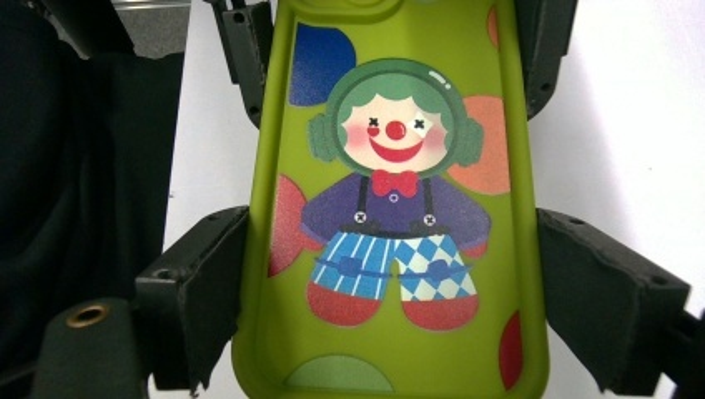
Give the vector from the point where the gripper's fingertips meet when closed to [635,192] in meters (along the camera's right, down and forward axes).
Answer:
(0.140, -0.010, 0.075)

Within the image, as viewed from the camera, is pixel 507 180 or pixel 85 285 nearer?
pixel 507 180

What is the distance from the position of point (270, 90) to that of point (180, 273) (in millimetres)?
53

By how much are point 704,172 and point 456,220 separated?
19.5cm

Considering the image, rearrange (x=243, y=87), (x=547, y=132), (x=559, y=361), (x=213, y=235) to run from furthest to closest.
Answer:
(x=547, y=132)
(x=559, y=361)
(x=243, y=87)
(x=213, y=235)

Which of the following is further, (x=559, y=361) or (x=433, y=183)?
(x=559, y=361)

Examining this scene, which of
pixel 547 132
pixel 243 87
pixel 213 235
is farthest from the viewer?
pixel 547 132

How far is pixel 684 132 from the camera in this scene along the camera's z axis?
0.198m

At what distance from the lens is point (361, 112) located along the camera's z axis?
0.301ft

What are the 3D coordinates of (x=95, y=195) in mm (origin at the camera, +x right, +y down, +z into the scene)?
(-176, -3, 247)

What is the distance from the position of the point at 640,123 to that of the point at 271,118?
0.702 feet

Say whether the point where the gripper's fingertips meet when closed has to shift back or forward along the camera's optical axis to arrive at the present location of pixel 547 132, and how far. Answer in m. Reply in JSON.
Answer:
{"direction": "forward", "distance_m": 0.088}

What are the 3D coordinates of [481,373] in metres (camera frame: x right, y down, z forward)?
(0.027, 0.036, 0.074)

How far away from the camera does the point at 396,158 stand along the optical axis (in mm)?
88

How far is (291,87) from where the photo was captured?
0.310ft

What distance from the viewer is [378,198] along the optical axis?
0.280ft

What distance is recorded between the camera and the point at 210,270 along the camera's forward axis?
6.6cm

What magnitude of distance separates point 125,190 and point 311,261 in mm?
241

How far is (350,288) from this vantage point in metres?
0.079

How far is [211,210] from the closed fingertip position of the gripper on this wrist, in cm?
11.4

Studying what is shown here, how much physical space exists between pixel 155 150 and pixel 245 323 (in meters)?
0.245

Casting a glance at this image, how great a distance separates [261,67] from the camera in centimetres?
10.8

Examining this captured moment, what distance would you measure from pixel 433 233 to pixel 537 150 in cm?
14.5

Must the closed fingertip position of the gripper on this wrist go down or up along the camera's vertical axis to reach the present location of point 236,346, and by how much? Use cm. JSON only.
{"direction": "down", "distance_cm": 2.5}

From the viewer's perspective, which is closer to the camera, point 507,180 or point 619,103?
point 507,180

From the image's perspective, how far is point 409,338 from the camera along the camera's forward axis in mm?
76

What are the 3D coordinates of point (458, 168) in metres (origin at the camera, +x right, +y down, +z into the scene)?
(0.025, -0.007, 0.087)
